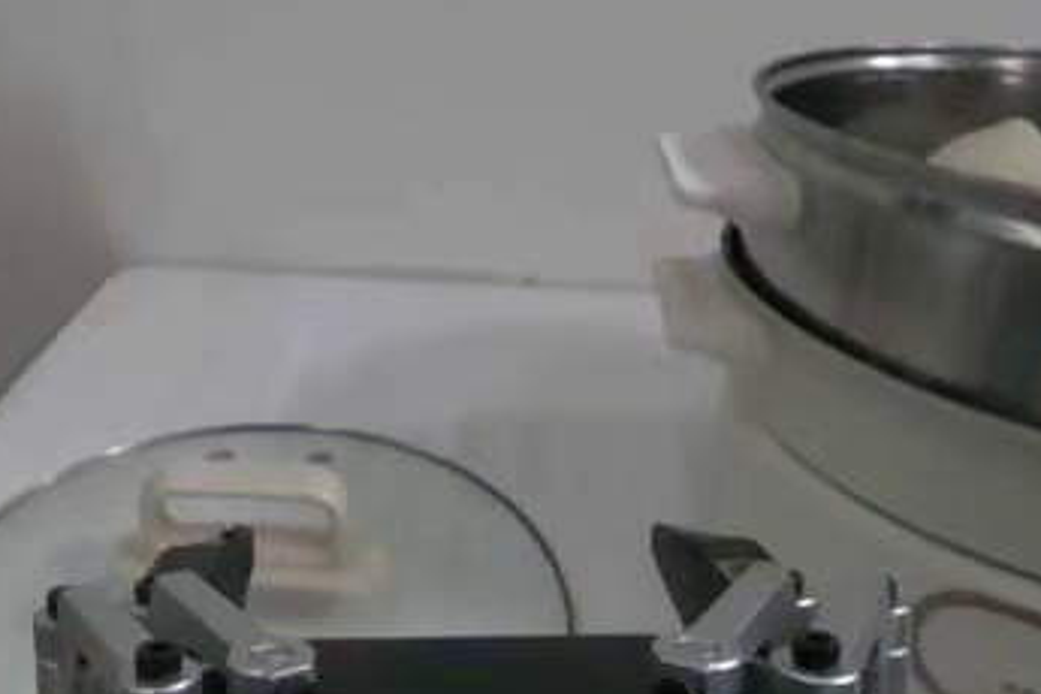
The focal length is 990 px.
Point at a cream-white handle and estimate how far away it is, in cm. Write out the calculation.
Pixel: (728, 176)
Endpoints: (668, 178), (792, 178)
Apparent span = 792 - 668 = 124 px
Physical span ≈ 4.5 cm
Depth = focal length * physical span / apparent span = 990 * 4.5 / 124 = 35.9 cm
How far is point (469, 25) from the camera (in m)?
0.69
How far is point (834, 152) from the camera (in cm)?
34.0
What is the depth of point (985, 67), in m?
0.49
